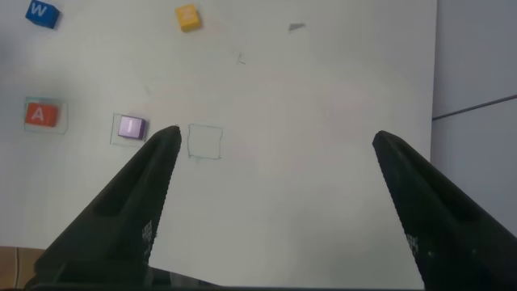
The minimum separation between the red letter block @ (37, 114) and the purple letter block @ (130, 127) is 9.0 centimetres.
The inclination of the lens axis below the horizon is 82°.
